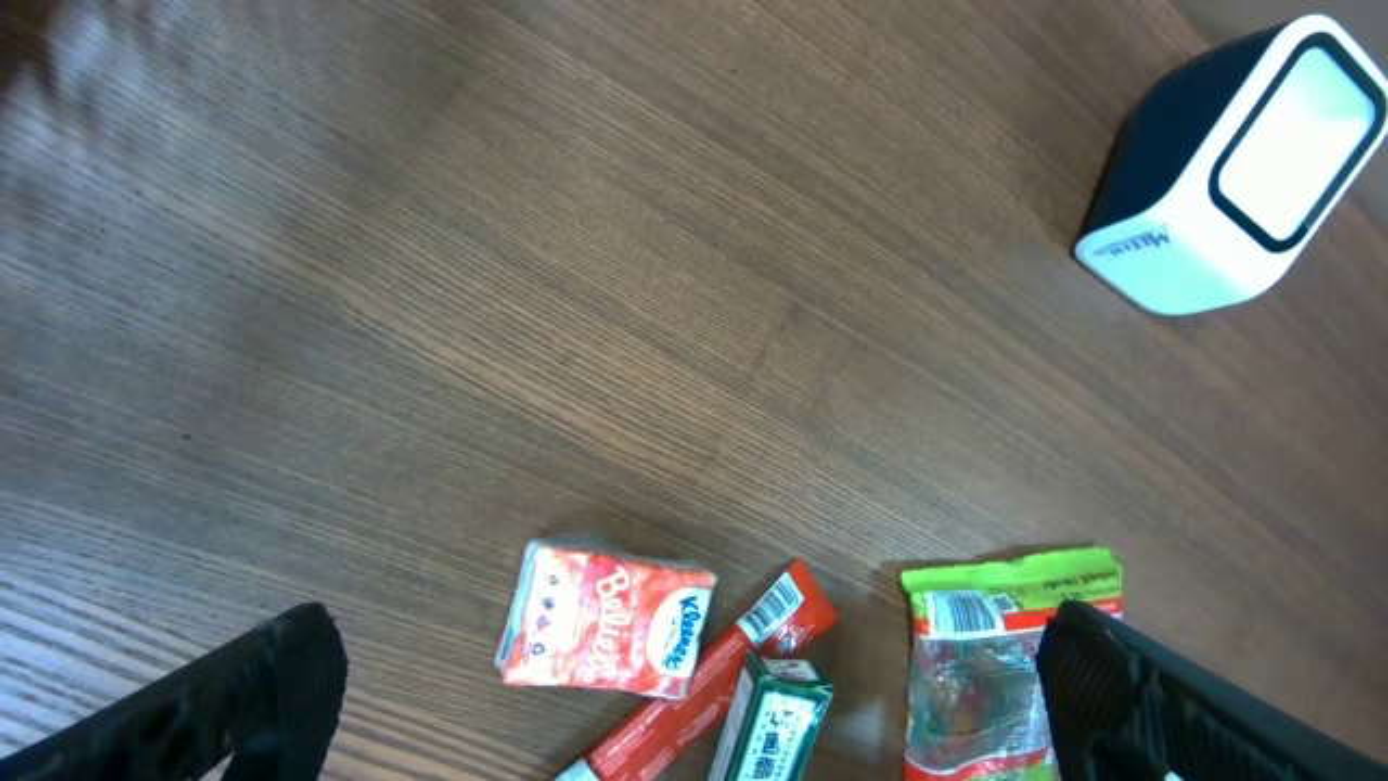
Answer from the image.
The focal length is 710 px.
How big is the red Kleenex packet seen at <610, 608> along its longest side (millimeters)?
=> About 72 mm.
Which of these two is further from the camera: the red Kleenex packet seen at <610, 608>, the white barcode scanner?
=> The white barcode scanner, I'd say.
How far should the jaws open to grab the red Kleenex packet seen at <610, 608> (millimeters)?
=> Close to 50 mm.
